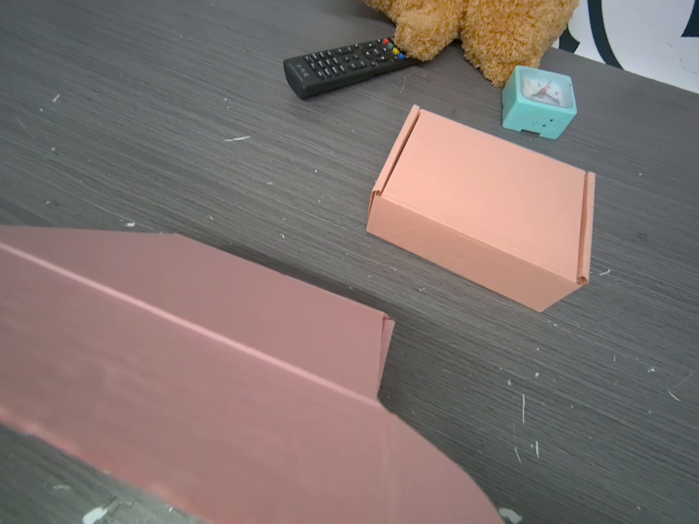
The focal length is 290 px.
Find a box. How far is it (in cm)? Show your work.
Location: (489, 208)
Edge pixels: (385, 162), (589, 253)
Size in the image = sqrt((589 - 385)^2 + (253 - 162)^2) = 223 px
Actual size ≈ 15.3 cm
Depth = focal length * actual size / size in the image = 290 * 15.3 / 223 = 19.9 cm
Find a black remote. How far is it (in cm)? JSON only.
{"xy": [320, 71], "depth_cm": 29.5}
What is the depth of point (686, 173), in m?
0.302
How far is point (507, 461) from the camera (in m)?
0.180
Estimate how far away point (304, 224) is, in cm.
24.5
